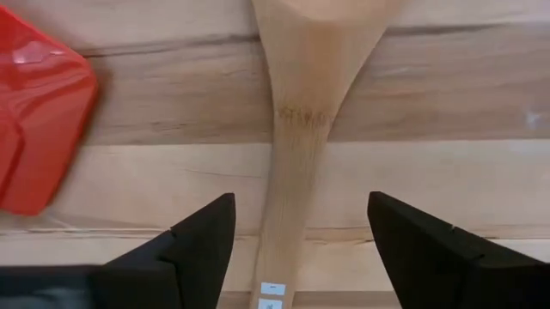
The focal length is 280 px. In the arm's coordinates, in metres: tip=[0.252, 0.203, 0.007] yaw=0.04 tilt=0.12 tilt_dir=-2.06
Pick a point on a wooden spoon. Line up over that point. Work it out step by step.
Wooden spoon: pixel (296, 163)
Where the gripper would land: (305, 174)
Gap right in the image ~ -0.005 m
Gap up in the image ~ 0.006 m
Image right, in the arm's axes = (cos(yaw), sin(yaw)) = (cos(0.04), sin(0.04)) = (0.999, 0.040)
Image up, in the arm's axes = (-sin(yaw), cos(yaw)) = (-0.040, 0.999)
Move = gap right * image right + gap up * image up = -0.005 * (0.999, 0.040) + 0.006 * (-0.040, 0.999) = (-0.005, 0.006) m
Target = tip + move = (0.252, 0.203) + (-0.005, 0.006) = (0.247, 0.209) m
Distance to move = sqrt((-0.005)**2 + 0.006**2) = 0.008 m
Lined up to begin with (within 0.02 m)? 0.008 < 0.02, so yes
